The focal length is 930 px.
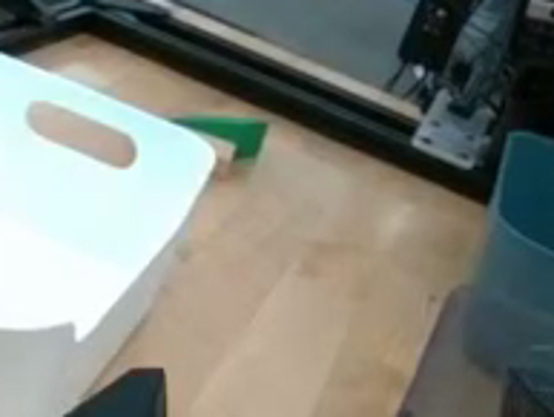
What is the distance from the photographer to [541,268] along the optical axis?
0.471 meters

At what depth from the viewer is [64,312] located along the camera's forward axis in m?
0.423

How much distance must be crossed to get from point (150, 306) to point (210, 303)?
0.124 feet

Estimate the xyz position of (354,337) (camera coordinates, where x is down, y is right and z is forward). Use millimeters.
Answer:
(69, 40, 493)

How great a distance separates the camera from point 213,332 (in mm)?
455

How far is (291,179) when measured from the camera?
0.653 m

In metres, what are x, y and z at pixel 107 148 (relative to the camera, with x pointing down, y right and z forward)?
(-0.029, -0.084, 0.459)

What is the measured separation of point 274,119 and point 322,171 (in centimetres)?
8.4

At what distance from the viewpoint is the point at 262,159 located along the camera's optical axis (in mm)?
667

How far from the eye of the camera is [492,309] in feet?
1.316

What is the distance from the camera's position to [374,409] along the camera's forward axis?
0.440 meters

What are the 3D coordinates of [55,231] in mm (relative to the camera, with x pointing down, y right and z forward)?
(12, -111, 463)

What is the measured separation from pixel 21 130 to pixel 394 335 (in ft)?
0.738

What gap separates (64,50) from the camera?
725 millimetres

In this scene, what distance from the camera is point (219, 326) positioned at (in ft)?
1.506
